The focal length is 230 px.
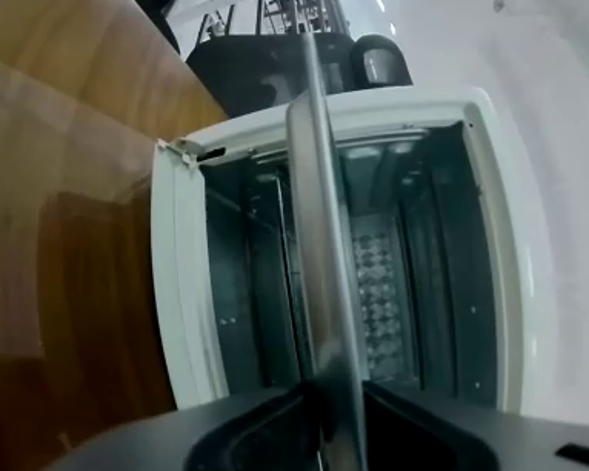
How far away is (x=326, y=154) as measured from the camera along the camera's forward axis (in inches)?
3.39

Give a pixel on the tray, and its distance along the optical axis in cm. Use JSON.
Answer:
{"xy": [320, 248], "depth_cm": 8.1}

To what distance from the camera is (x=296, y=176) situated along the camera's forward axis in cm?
8.9

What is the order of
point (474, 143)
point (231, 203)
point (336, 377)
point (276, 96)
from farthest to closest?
point (276, 96) → point (231, 203) → point (474, 143) → point (336, 377)

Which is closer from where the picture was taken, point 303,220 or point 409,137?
point 303,220

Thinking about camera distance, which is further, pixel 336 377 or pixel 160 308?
pixel 160 308

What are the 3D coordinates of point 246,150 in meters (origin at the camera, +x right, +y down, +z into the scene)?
(-0.037, -0.066, 0.177)

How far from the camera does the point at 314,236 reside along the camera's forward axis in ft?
0.269

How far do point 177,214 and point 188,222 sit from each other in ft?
0.034

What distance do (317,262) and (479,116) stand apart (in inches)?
6.83

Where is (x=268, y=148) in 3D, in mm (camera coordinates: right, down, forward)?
(-21, -66, 176)

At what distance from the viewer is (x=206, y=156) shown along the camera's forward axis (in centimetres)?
18.3

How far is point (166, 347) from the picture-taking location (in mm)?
144

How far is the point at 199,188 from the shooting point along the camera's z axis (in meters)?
0.190

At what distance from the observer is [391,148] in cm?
17.0

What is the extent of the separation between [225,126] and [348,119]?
3.65 inches

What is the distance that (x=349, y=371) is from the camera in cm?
7.1

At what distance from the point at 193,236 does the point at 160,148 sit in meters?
0.073
